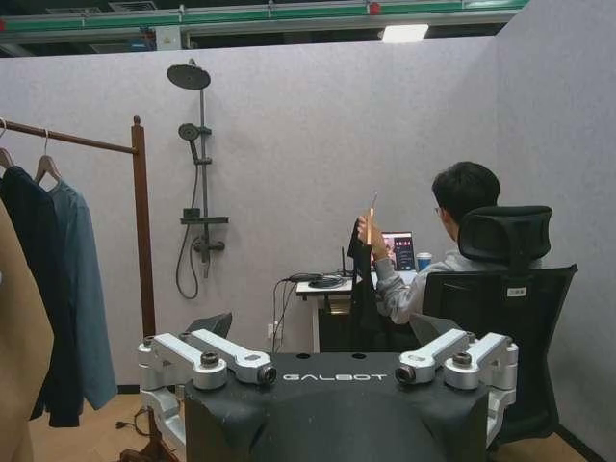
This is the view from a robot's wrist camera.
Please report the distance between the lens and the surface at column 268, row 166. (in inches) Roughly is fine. 93in.
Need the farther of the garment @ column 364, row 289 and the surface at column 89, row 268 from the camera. The garment @ column 364, row 289.
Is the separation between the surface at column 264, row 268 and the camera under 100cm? No.
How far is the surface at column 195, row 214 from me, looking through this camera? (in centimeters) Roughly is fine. 229cm.
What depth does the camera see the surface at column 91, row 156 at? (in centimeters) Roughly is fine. 242cm.
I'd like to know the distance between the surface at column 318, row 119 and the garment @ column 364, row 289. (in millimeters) 1378mm.
